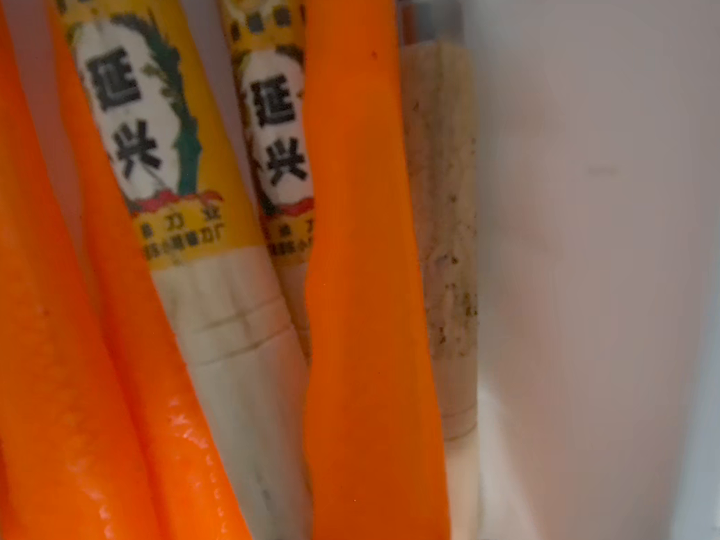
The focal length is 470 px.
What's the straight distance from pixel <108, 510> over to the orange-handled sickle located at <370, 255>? 8.6 cm.
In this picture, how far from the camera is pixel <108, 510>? 10.7 cm.
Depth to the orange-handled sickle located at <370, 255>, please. 8.2 cm.
